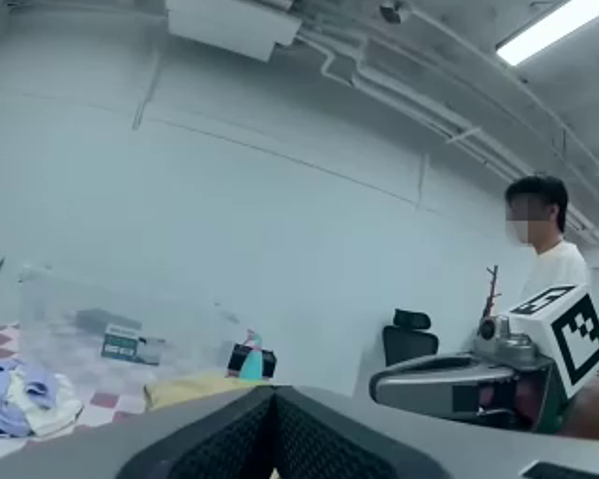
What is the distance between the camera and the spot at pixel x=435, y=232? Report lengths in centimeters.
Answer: Approximately 274.3 centimeters
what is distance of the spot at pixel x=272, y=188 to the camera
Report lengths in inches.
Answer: Approximately 88.2 inches
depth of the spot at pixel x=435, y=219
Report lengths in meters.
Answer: Approximately 2.758 meters
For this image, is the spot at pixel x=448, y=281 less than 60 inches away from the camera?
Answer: No
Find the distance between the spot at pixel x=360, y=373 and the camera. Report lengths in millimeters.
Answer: Approximately 2389 millimeters
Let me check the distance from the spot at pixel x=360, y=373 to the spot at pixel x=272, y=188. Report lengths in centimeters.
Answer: Approximately 179.4 centimeters
